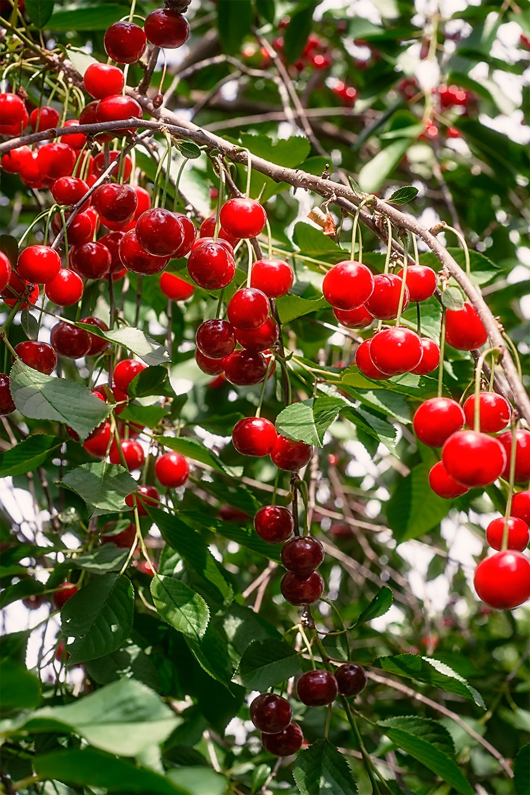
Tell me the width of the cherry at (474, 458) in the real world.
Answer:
2.1 cm
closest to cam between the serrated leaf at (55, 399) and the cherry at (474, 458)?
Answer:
the cherry
